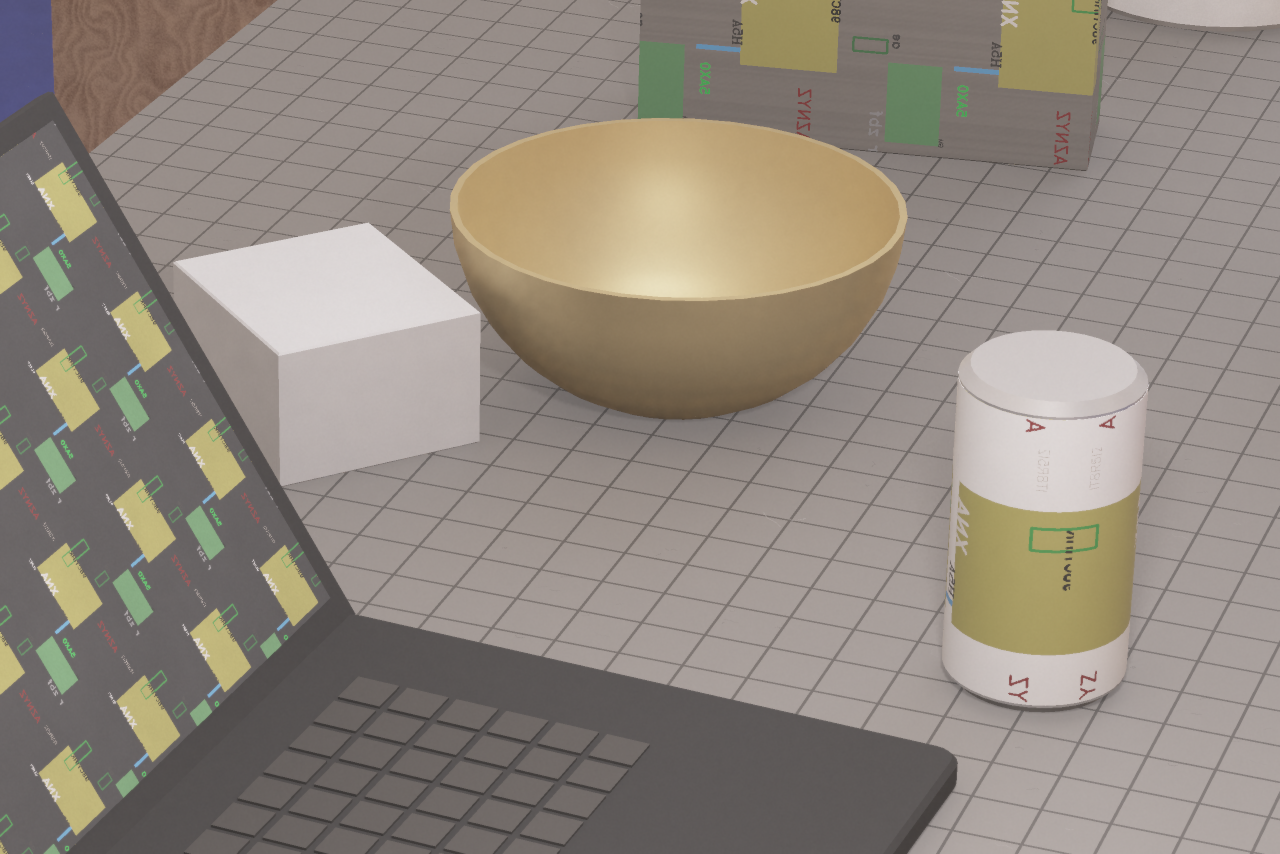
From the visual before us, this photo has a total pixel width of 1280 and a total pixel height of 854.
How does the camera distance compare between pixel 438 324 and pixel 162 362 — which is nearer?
pixel 162 362

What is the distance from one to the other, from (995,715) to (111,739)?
31.7cm

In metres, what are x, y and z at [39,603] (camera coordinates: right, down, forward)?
(-0.199, 0.058, 1.553)

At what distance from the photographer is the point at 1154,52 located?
223.4 cm

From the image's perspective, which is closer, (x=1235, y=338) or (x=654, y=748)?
(x=654, y=748)

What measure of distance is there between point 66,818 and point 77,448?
13.8 cm

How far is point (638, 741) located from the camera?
1.610 metres

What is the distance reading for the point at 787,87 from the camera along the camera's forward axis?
2.109m

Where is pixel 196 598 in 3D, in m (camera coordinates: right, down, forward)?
(-0.153, 0.059, 1.620)

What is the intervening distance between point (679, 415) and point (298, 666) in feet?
0.827

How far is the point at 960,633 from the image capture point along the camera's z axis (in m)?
1.660

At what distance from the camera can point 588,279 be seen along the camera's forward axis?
76.35 inches

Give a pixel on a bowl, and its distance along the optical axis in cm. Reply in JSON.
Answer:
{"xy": [677, 242], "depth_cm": 195.2}

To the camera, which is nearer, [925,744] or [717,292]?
[925,744]

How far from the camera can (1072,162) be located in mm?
2100

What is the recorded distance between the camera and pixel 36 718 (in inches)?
60.32

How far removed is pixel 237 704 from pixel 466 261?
28.4 centimetres

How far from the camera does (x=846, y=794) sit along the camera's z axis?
158.3 cm
